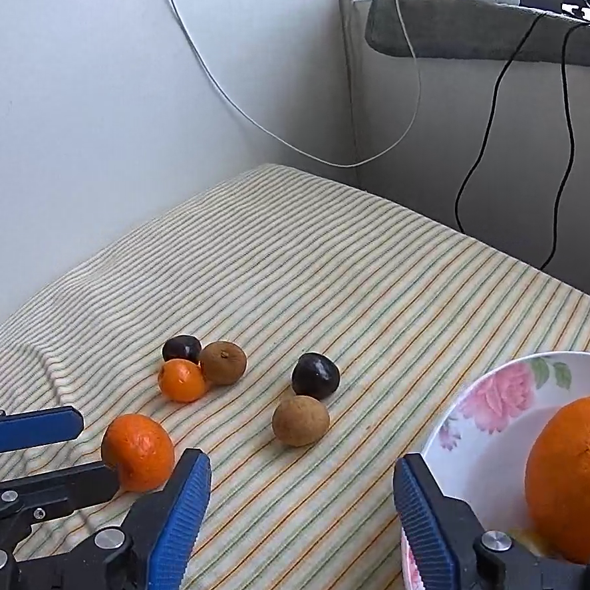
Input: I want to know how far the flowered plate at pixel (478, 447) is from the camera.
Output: I'd say 16.7 centimeters.
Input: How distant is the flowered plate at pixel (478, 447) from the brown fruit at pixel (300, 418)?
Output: About 8.5 centimeters apart.
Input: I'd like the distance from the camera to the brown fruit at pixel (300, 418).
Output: 19.5 centimeters or so.
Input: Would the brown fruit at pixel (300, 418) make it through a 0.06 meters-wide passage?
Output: yep
